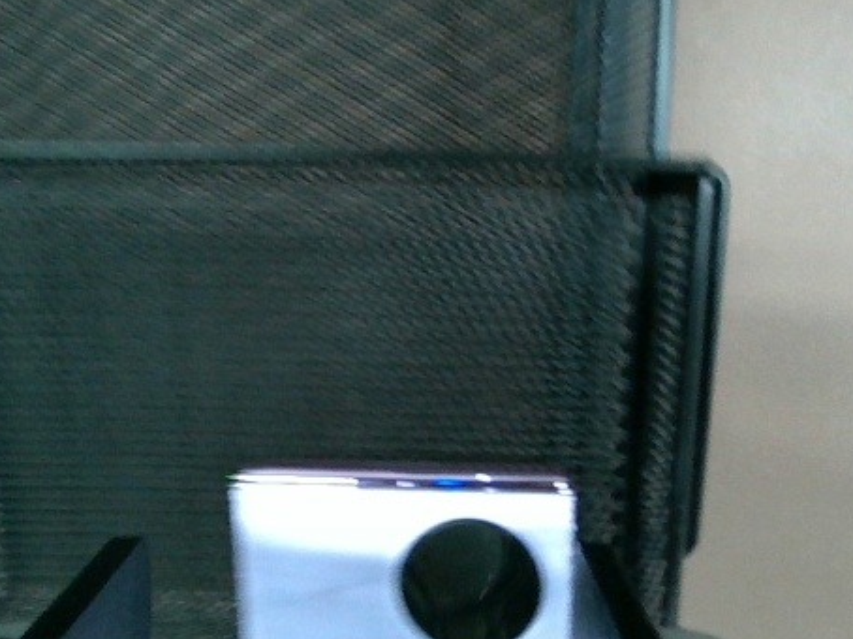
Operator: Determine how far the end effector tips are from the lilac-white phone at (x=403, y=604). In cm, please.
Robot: 1.2 centimeters
